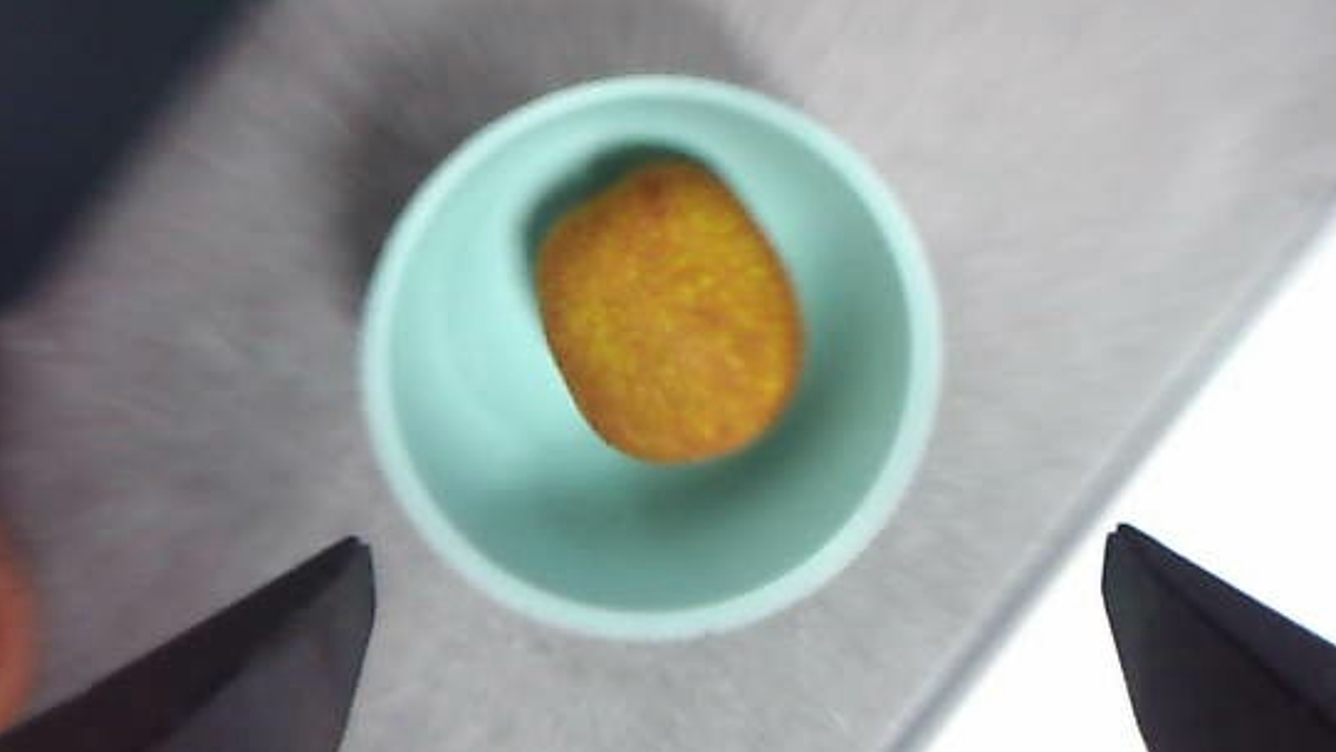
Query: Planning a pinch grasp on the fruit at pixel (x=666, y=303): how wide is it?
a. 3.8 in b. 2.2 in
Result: b
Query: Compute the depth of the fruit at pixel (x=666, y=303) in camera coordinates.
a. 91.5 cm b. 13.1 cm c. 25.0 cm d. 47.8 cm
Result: c
